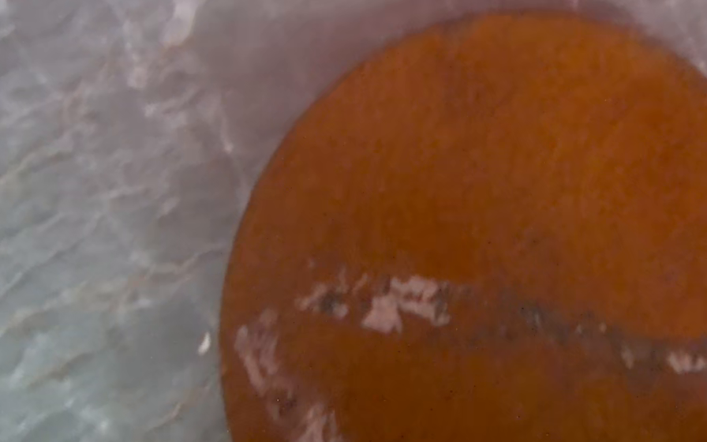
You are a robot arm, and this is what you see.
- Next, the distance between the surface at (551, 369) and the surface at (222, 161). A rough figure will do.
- 7 centimeters
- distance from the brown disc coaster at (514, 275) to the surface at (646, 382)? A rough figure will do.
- 3 centimeters
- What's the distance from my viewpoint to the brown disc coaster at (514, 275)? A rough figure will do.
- 9 centimeters
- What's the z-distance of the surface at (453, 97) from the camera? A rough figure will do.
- 10 centimeters
